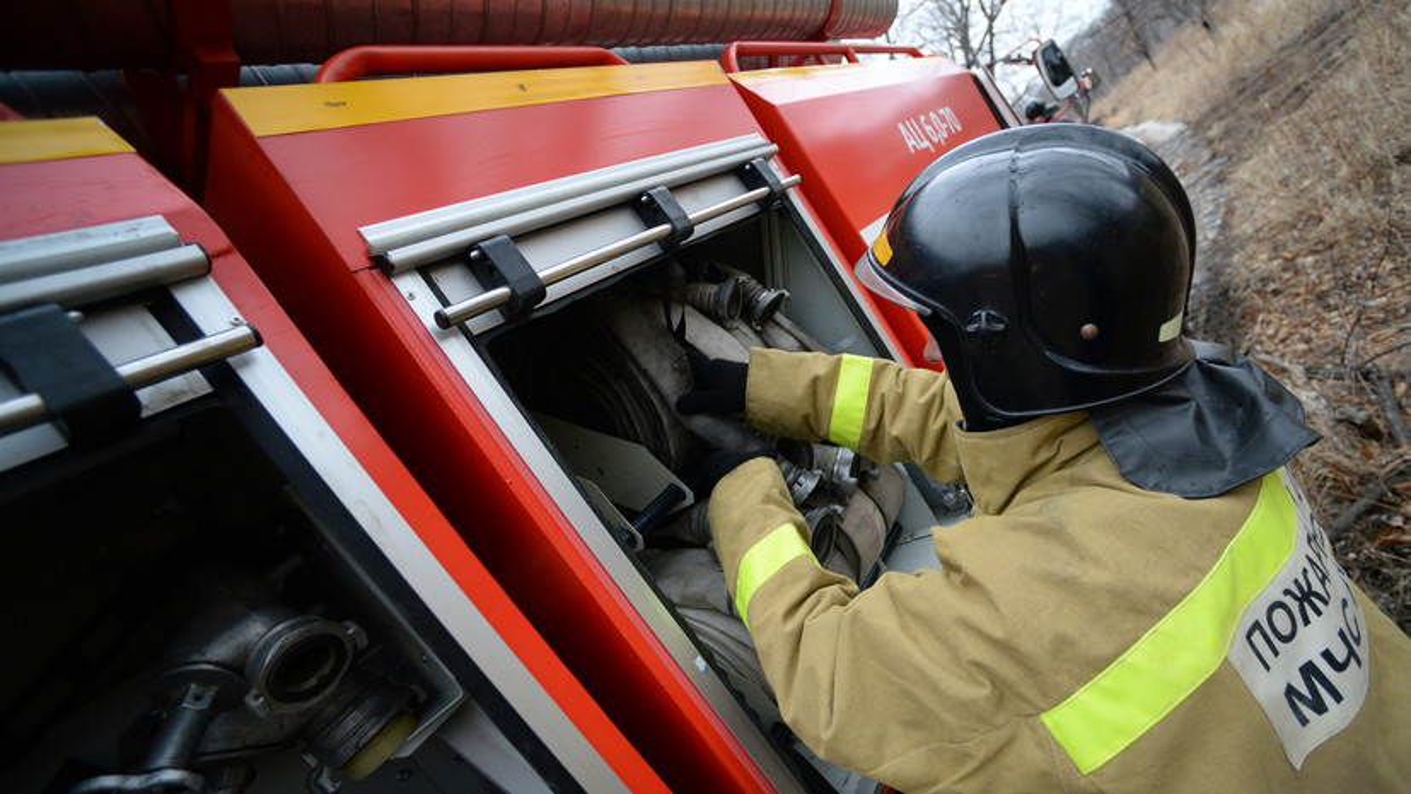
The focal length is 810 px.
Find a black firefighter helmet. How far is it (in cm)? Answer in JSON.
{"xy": [1079, 306], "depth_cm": 68.2}
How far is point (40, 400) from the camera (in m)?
0.469
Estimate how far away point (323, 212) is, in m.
0.667
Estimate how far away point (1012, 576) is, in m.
0.630
